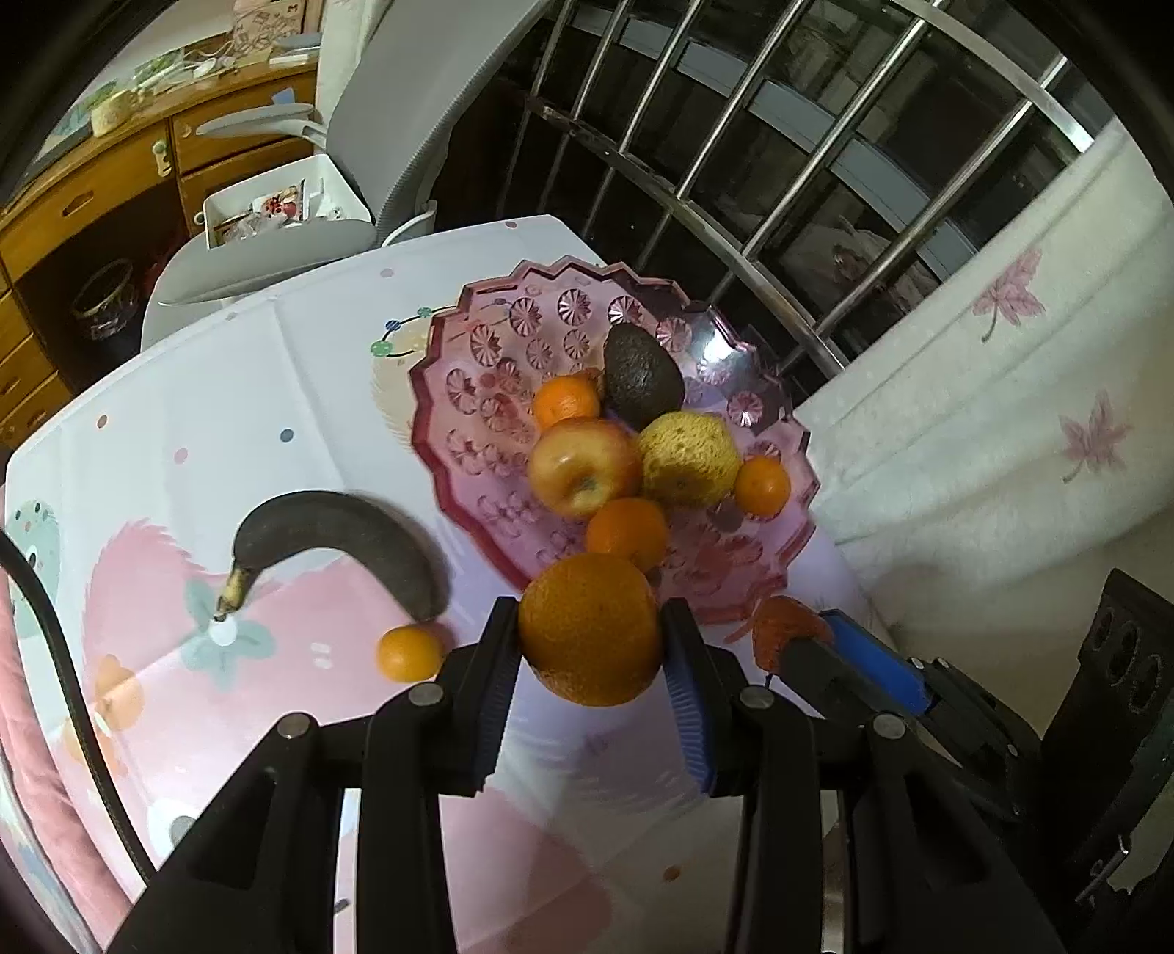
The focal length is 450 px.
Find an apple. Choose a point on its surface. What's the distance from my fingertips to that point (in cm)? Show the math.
Where the fingertips would meet: pixel (583, 616), depth: about 13.1 cm
Apple: pixel (585, 461), depth: about 24.4 cm
Forward = object depth - fingertip depth = 24.4 - 13.1 = 11.3 cm
Right of the fingertips: about 0.1 cm
Down from the fingertips: about -5.5 cm
Total distance = sqrt(forward^2 + right^2 + down^2) = sqrt(11.3^2 + 0.1^2 + (-5.5)^2) = 12.6 cm
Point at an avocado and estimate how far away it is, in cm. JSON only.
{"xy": [642, 379], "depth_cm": 29.9}
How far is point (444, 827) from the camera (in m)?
0.198
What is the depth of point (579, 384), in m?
0.293
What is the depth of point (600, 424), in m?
0.251
